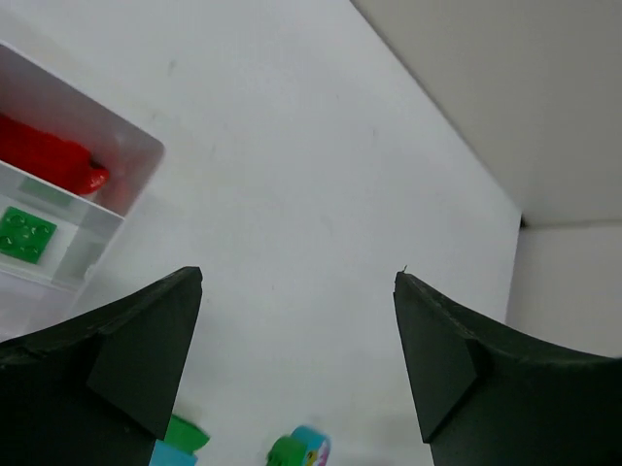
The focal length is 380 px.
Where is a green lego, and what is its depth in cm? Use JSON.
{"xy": [26, 233], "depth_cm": 26.5}
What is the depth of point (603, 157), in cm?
65.5
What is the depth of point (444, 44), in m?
0.555
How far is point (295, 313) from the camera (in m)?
0.451
